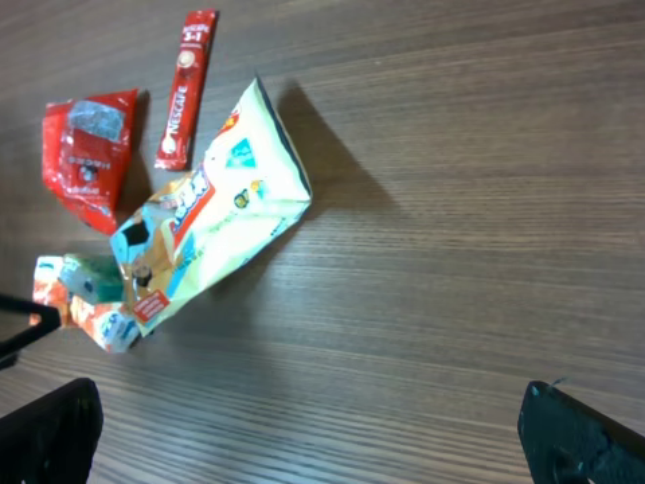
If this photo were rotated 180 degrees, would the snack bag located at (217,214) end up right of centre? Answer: Yes.
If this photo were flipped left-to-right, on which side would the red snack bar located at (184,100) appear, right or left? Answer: Right.
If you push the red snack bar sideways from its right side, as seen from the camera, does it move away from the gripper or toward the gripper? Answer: Away from the gripper.
